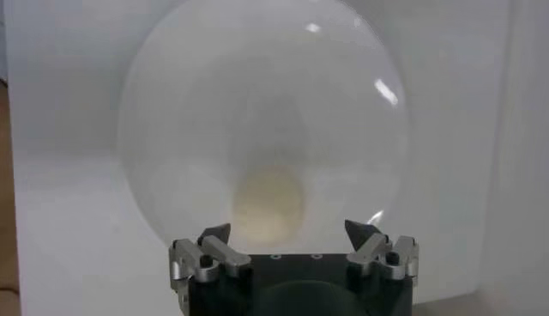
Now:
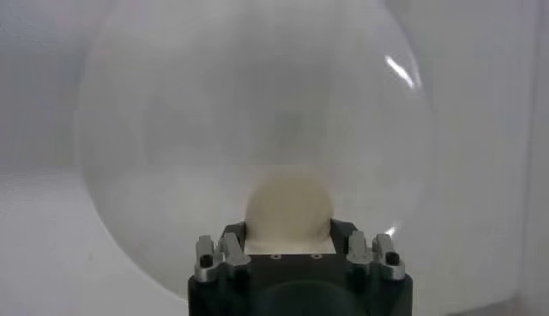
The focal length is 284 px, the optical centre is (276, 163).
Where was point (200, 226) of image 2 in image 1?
[212, 210]
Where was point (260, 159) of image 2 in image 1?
[265, 157]
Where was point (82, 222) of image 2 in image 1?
[114, 201]
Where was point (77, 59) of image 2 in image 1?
[122, 65]
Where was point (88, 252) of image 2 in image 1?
[117, 226]
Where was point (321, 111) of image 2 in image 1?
[318, 120]
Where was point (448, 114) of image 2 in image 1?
[426, 129]
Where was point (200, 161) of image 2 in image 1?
[216, 155]
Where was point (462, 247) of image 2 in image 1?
[433, 245]
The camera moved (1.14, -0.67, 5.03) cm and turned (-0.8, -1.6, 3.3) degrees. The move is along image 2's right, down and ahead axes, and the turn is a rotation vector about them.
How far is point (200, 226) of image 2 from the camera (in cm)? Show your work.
Match in image 1: (212, 210)
Lens distortion: small
Corrected for the turn = (212, 210) rotated by (0.8, 1.6, -3.3) degrees = (223, 209)
Disparity in x = 223 − 200 = 23 px
Pixels from centre = 223 − 276 = -53 px
Depth = (focal length × move right − pixels from centre × move ahead) / disparity = (284 × 1.14 − (-53) × 5.03) / 23 = (323.76 − (-266.59)) / 23 = 590.35 / 23 = 25.7 cm
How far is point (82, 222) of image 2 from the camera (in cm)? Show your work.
Match in image 1: (114, 201)
Lens distortion: small
Corrected for the turn = (114, 201) rotated by (0.8, 1.6, -3.3) degrees = (127, 205)
Disparity in x = 127 − 82 = 45 px
Pixels from centre = 127 − 276 = -149 px
Depth = (focal length × move right − pixels from centre × move ahead) / disparity = (284 × 1.14 − (-149) × 5.03) / 45 = (323.76 − (-749.47)) / 45 = 1073.23 / 45 = 23.8 cm
